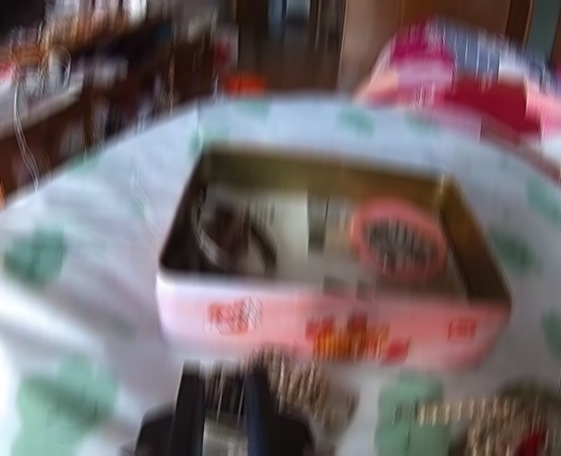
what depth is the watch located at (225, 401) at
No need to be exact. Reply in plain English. It's roughly 0.12 m from the lens.
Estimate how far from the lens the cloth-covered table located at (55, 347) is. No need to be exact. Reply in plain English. Depth: 0.18 m.
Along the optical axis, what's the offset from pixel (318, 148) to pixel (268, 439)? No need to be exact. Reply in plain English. That's about -0.33 m.
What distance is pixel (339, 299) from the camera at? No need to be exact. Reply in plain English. Roughly 0.19 m from the viewpoint.
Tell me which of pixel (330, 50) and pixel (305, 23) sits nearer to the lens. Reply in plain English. Pixel (330, 50) sits closer.
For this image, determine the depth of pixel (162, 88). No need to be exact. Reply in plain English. About 1.70 m.
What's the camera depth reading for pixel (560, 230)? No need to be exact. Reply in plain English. 0.36 m from the camera.
